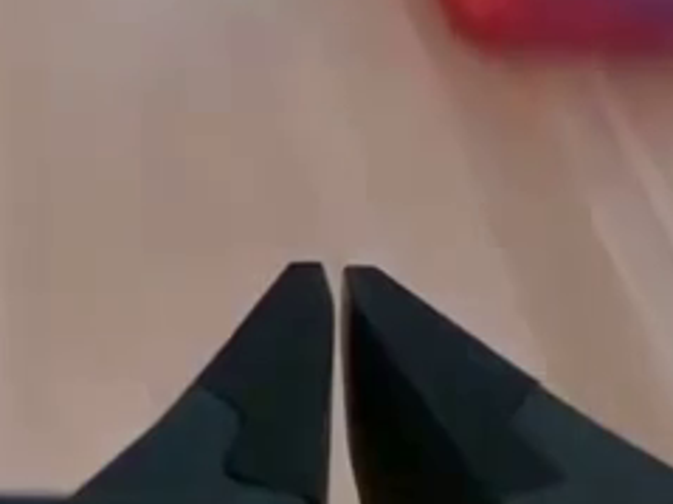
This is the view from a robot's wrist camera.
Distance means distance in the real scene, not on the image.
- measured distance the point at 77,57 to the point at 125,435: 0.16 m.
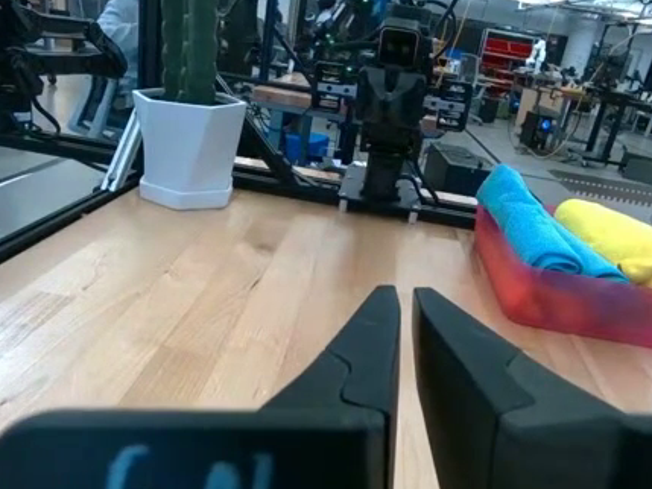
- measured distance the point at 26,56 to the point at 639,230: 0.86 m.
